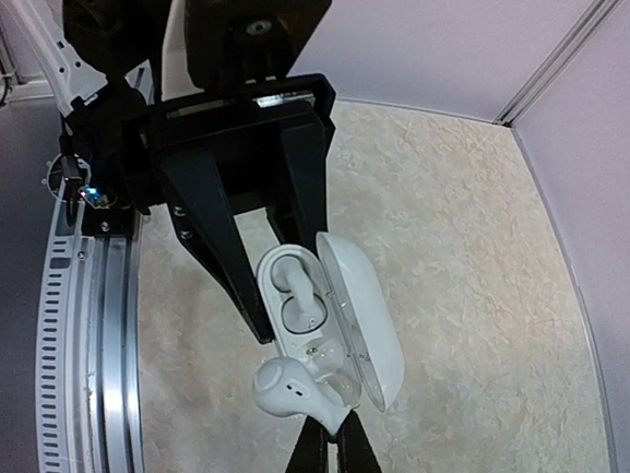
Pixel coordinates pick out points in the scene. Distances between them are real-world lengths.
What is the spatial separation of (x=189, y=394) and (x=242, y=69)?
36.0 centimetres

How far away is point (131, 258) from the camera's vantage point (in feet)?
1.358

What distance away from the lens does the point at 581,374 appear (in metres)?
0.492

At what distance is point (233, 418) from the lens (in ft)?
1.196

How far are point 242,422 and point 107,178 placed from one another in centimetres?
31.8

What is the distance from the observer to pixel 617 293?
502 millimetres

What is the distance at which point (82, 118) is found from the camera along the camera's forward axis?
316 millimetres

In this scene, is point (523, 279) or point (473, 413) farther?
point (523, 279)

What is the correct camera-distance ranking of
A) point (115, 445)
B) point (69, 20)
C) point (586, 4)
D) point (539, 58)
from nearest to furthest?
1. point (69, 20)
2. point (115, 445)
3. point (586, 4)
4. point (539, 58)

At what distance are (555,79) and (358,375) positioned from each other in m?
0.785

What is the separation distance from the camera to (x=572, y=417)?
1.484 ft

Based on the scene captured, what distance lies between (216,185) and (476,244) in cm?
51.0

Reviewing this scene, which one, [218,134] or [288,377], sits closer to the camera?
[288,377]

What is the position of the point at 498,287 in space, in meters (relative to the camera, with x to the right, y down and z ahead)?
(0.283, 0.080, 0.526)

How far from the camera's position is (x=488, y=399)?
44.0cm

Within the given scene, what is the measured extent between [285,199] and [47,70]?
33.3 centimetres

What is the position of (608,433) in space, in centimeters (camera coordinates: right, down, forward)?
(52.9, 36.0, 46.2)

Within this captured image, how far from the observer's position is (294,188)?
0.142 meters

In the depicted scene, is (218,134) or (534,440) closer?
(218,134)

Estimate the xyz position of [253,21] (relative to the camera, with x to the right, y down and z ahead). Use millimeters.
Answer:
(-16, -56, 85)

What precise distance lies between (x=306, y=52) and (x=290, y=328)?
21.86 inches

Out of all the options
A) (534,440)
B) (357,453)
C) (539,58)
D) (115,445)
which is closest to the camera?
(357,453)

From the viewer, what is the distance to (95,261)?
39.9cm
